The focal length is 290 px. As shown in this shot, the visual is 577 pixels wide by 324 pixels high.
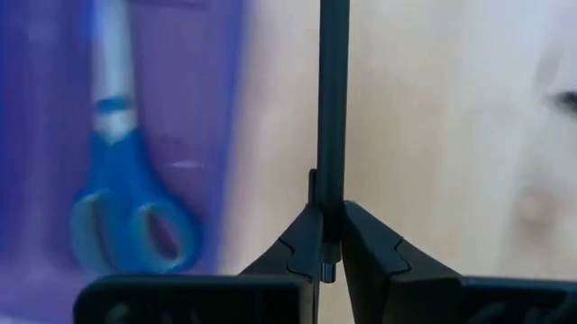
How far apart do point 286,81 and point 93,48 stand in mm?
130

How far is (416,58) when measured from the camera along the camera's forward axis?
0.176 m

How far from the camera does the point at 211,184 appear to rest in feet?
0.626

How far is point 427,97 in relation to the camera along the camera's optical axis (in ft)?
0.581

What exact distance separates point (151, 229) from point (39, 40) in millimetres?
147

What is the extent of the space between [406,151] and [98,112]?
0.202 metres

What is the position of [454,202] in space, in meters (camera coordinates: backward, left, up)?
(-0.180, -0.102, -0.024)

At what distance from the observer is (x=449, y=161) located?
17.9 centimetres

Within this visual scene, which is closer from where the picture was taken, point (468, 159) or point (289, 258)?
point (289, 258)

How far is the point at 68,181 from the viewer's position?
0.647 ft

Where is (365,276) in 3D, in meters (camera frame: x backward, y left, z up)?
(-0.069, -0.018, -0.026)

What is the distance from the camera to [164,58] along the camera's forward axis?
0.616ft

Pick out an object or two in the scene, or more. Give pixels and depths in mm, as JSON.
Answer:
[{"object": "scissors", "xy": [126, 207], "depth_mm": 190}, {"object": "thin black pen", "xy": [333, 109], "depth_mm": 98}]

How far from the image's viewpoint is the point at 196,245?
0.191 meters

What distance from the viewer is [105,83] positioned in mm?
191

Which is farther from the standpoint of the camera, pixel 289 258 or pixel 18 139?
pixel 18 139

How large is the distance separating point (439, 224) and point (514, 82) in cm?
9.6
